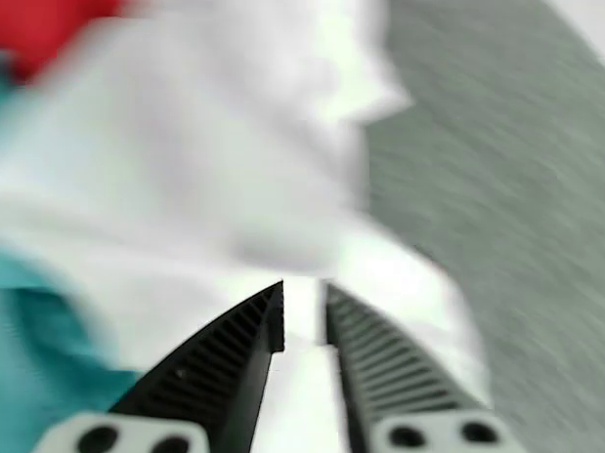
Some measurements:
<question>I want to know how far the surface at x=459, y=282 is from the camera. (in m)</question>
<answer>0.249 meters</answer>
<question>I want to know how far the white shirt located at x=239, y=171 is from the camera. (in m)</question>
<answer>0.232 meters</answer>
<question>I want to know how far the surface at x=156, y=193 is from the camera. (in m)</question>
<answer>0.224 meters</answer>
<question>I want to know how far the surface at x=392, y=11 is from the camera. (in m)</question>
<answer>0.253 meters</answer>
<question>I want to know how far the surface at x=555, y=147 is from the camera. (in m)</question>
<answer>0.263 meters</answer>
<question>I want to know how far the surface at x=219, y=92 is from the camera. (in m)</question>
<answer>0.233 meters</answer>
